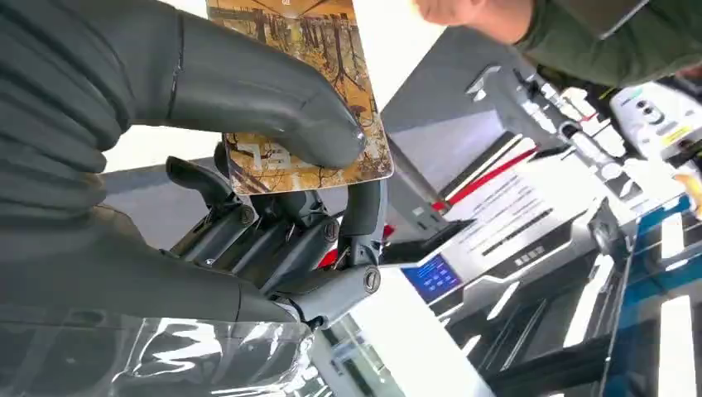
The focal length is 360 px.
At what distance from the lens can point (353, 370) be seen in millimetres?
3963

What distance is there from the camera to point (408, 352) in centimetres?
386.1

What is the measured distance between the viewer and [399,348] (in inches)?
150.06

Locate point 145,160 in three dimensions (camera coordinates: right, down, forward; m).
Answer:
(-0.235, -0.047, 0.406)

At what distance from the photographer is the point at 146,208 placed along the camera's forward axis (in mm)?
1877

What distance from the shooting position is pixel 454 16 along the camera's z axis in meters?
0.49

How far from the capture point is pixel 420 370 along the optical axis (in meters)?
3.81

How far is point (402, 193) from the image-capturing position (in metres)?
1.63

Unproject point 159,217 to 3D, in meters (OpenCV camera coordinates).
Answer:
(-1.087, 0.090, 2.015)

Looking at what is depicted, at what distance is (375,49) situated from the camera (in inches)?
20.63

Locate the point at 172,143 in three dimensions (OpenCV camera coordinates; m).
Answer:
(-0.206, -0.067, 0.411)

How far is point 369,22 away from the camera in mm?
460
